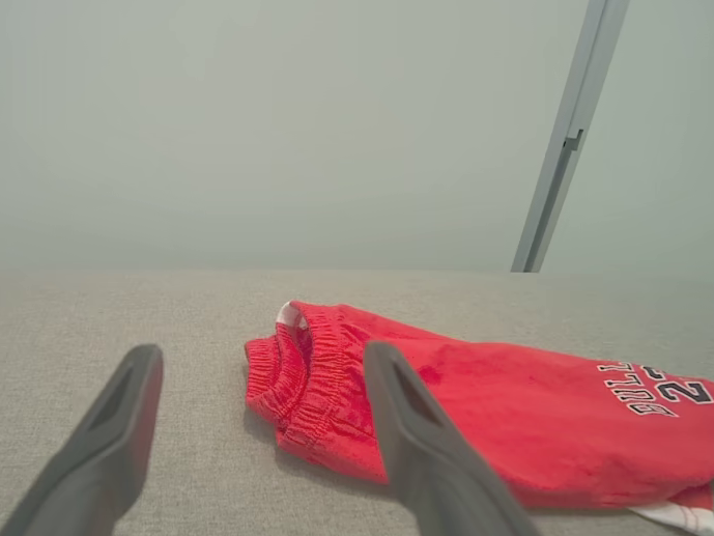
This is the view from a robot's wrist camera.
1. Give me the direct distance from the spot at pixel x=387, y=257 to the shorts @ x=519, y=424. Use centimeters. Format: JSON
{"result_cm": 63.9}
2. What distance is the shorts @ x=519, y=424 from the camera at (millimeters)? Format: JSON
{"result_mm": 299}
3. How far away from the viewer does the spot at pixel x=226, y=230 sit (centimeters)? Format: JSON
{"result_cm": 82.4}
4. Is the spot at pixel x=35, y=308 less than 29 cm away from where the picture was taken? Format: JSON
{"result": false}
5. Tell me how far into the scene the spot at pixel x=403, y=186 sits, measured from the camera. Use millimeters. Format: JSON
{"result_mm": 887}
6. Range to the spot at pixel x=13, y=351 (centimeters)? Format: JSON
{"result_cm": 32.0}
